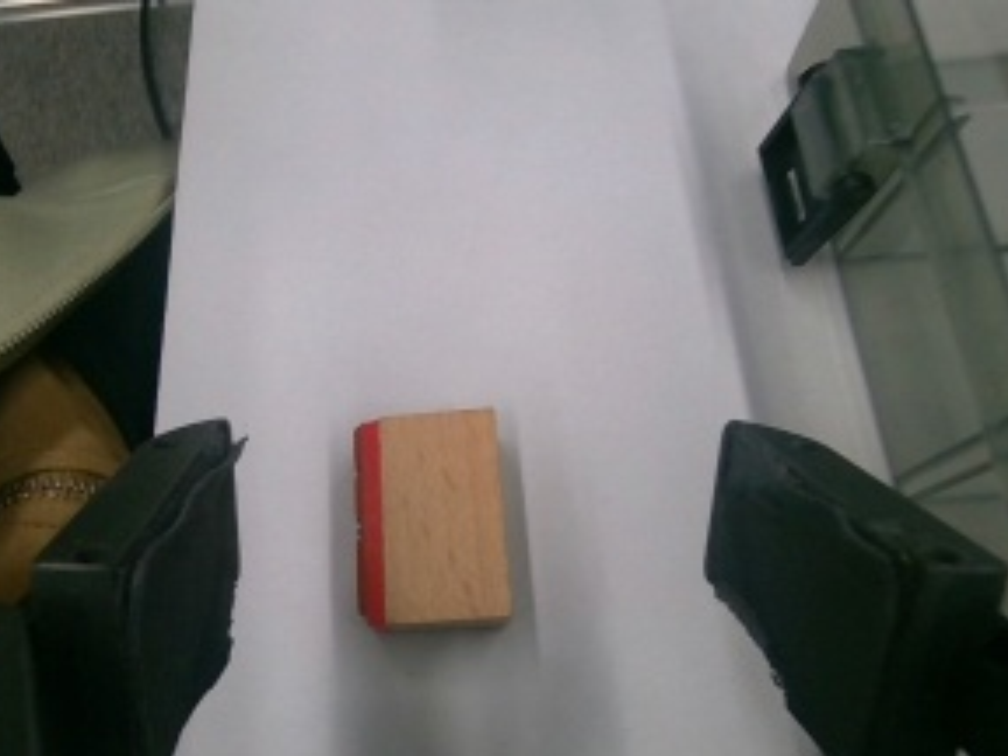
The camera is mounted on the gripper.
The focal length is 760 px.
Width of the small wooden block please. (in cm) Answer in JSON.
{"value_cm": 2.4}
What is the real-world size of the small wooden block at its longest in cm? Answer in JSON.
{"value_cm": 3.5}
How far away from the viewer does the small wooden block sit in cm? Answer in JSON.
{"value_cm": 12.5}
